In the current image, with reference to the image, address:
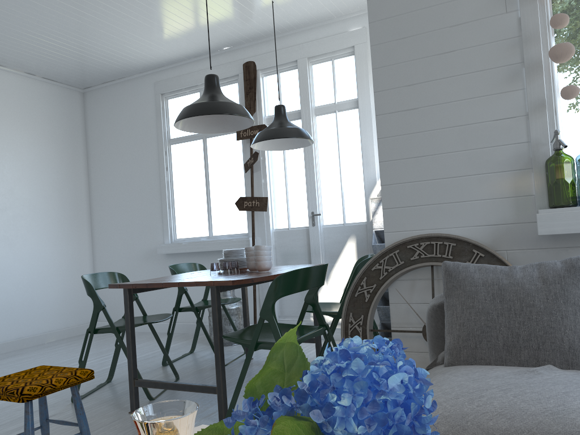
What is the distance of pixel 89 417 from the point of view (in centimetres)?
357

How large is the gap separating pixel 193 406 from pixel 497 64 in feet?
8.97

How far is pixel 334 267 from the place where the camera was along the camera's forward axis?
5880 mm

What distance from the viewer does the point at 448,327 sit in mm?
2370

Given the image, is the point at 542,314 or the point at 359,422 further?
the point at 542,314

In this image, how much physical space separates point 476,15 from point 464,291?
1631mm

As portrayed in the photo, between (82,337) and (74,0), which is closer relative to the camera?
(74,0)

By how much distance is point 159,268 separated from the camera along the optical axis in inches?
277

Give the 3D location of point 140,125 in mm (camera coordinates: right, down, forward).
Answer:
(-2139, -1444, 7171)

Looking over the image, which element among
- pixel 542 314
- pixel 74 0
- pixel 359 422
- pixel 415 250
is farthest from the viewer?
pixel 74 0

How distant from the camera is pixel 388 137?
10.3 ft

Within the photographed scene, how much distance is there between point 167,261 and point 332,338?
13.5 ft

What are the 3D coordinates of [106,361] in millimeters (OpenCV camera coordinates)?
(-1964, 1442, 5384)

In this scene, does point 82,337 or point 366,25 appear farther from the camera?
point 82,337

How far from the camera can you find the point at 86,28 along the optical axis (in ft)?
18.4

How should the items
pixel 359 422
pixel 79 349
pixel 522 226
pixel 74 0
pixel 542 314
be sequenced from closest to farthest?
1. pixel 359 422
2. pixel 542 314
3. pixel 522 226
4. pixel 74 0
5. pixel 79 349

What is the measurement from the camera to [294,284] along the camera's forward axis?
9.50 ft

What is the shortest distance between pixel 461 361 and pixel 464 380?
0.28m

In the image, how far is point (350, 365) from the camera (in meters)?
0.40

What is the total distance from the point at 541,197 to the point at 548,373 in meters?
1.09

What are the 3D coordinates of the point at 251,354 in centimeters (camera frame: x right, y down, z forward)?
(-23, 75, 294)

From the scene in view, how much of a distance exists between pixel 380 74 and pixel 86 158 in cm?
581

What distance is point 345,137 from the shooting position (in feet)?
19.1
